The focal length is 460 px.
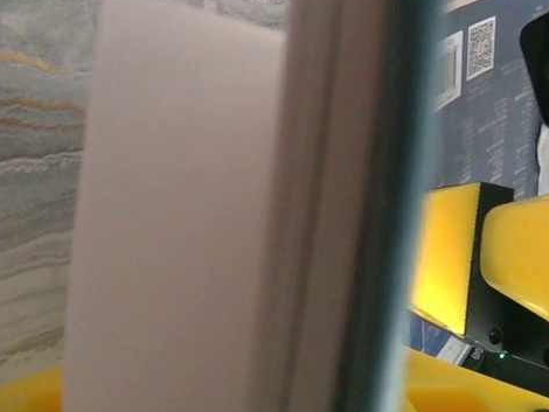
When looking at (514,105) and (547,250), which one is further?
(514,105)

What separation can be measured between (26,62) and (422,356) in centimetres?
8.8

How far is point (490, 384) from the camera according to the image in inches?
2.84

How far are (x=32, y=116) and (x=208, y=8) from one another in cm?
5.0

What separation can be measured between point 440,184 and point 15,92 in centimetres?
19.0

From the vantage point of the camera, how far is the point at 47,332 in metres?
0.09

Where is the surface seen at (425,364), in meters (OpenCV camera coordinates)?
(0.025, 0.027, 0.079)

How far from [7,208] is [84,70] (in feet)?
0.10

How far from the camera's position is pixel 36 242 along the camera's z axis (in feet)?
0.28

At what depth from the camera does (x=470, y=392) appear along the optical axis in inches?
2.83

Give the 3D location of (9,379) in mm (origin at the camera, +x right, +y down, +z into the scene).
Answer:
(-52, 35, 88)

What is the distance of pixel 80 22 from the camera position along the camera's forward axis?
3.33 inches

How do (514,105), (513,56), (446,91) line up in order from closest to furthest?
1. (446,91)
2. (513,56)
3. (514,105)

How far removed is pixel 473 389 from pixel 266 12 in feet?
0.33

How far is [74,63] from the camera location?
8.5 cm

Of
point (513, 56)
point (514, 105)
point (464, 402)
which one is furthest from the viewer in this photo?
point (514, 105)

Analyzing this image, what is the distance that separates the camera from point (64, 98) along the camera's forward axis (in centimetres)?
8.5

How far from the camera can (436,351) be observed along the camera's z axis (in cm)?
27.0

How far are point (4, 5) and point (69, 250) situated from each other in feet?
0.16

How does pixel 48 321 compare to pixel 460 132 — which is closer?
pixel 48 321

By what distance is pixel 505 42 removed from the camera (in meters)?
0.23

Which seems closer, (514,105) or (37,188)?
(37,188)

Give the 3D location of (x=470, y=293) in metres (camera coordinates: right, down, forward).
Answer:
(0.072, 0.032, 0.174)
